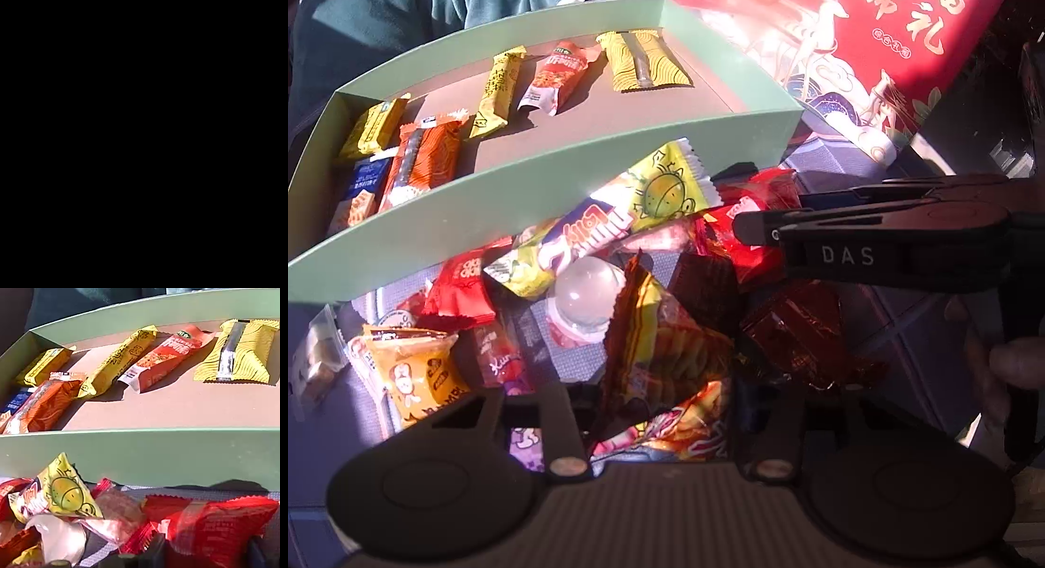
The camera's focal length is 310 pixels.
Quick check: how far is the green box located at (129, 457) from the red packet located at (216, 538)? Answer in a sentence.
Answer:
It comes to 93 millimeters.
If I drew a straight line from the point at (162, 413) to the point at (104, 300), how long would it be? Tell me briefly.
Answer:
Just about 434 millimeters.
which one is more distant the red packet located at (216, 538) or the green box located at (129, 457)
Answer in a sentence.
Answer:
The green box sits farther back.
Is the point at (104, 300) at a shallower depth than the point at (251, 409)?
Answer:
No
